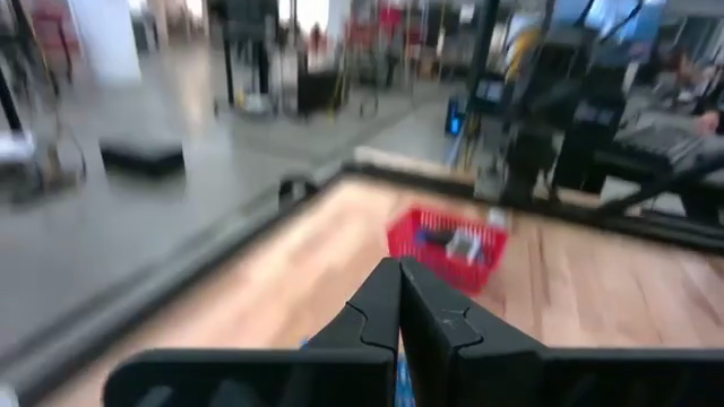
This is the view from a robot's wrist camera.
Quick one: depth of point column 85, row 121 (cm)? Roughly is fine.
Its depth is about 367 cm.
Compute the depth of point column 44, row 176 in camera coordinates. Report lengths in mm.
Estimated at 2540 mm.
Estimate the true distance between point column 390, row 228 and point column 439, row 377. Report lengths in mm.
It comes to 446 mm.
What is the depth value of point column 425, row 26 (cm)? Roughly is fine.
It's roughly 501 cm from the lens.
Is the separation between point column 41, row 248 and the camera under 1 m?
No.
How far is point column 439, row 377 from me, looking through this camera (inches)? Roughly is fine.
Around 3 in.
